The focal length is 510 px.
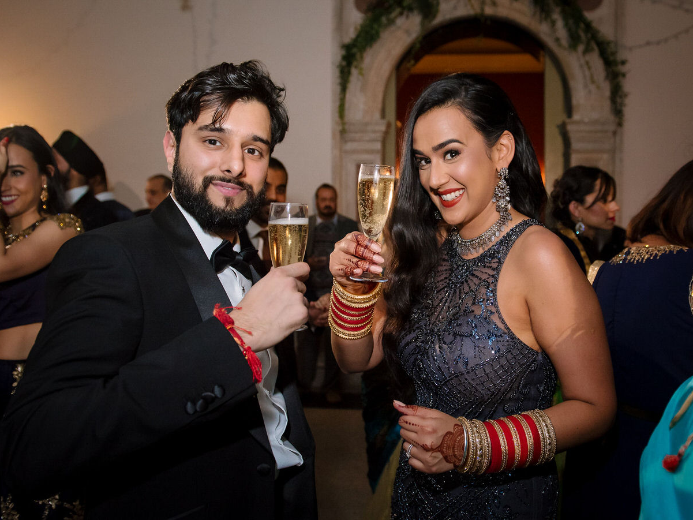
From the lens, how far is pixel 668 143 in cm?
522

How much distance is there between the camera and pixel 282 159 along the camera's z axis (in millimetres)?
5654

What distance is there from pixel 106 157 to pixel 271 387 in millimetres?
5478

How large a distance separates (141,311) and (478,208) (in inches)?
38.2

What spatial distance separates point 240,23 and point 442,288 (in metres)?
5.17

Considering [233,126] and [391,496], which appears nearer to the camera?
[233,126]

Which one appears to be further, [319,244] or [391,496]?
[319,244]

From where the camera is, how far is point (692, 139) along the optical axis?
17.1ft

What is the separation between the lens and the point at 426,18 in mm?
5405

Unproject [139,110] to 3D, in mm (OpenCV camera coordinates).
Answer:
(-2379, -1724, 5930)

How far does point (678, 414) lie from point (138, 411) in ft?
3.17

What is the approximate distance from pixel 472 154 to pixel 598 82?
15.3ft

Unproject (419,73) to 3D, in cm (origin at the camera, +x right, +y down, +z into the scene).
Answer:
(151, -384, 1041)

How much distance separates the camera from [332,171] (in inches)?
220

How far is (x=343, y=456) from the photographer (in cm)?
374

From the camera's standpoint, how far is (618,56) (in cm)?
524

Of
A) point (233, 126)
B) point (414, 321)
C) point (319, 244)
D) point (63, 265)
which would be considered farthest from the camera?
point (319, 244)

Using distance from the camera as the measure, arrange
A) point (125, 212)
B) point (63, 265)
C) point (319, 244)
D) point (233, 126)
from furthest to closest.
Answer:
point (319, 244) → point (125, 212) → point (233, 126) → point (63, 265)

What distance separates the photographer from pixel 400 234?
179 centimetres

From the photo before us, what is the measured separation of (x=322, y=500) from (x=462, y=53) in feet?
29.6

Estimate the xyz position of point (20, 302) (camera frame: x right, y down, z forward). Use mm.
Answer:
(-1408, 182, 2236)

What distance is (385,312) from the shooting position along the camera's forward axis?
1.72 metres

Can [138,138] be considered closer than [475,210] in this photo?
No
